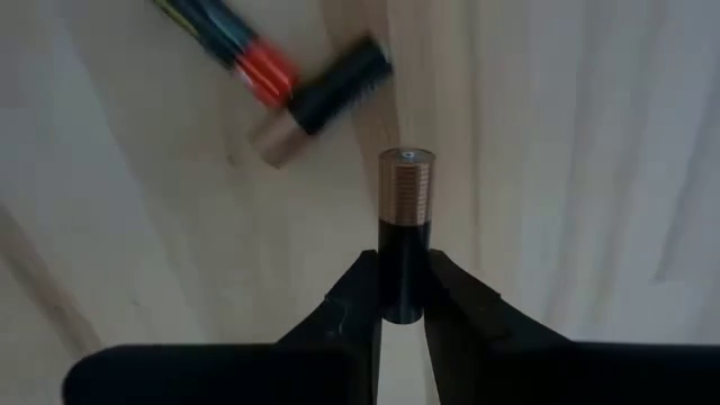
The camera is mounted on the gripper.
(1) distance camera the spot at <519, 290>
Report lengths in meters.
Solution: 0.156 meters
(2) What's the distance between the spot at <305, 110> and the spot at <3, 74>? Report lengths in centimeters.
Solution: 8.6 centimeters
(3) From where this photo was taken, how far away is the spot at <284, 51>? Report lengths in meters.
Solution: 0.108 meters
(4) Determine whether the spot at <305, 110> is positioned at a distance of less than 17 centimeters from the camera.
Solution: yes
